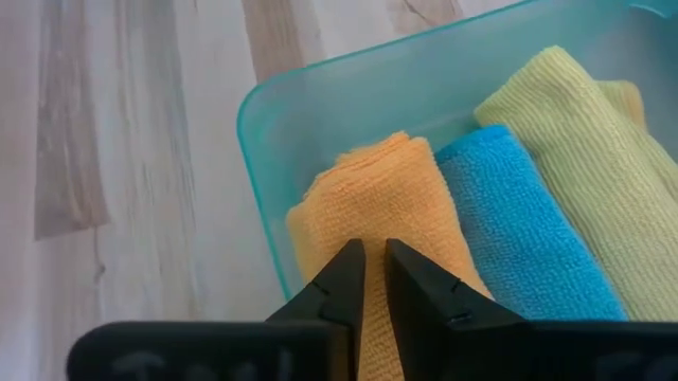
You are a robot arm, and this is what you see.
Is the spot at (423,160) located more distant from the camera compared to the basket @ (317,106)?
nope

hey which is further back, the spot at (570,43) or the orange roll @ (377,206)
the spot at (570,43)

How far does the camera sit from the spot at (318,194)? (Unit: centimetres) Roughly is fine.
approx. 11 cm

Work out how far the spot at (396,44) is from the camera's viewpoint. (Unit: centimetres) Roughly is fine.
approx. 20 cm

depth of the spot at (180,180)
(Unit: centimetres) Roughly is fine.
approx. 19 cm

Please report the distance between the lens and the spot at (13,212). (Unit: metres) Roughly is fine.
approx. 0.18 m

